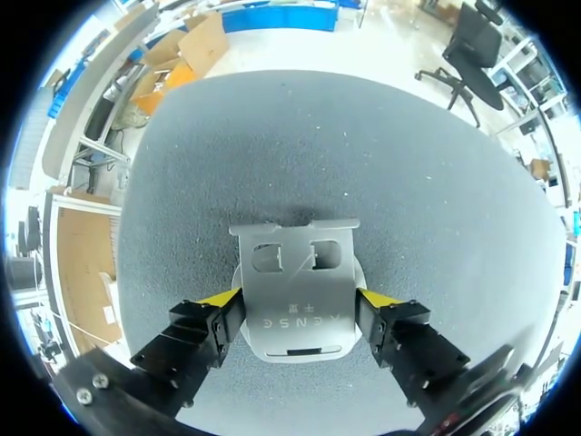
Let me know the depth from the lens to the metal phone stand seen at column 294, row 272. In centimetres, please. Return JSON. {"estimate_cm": 9.4}
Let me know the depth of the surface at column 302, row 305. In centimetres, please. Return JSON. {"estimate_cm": 9.2}
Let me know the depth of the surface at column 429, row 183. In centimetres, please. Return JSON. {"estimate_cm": 11.9}
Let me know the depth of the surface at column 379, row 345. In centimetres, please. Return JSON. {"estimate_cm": 6.3}
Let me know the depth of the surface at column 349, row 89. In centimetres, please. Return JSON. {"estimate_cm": 12.5}
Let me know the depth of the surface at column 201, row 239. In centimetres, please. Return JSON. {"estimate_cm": 11.6}
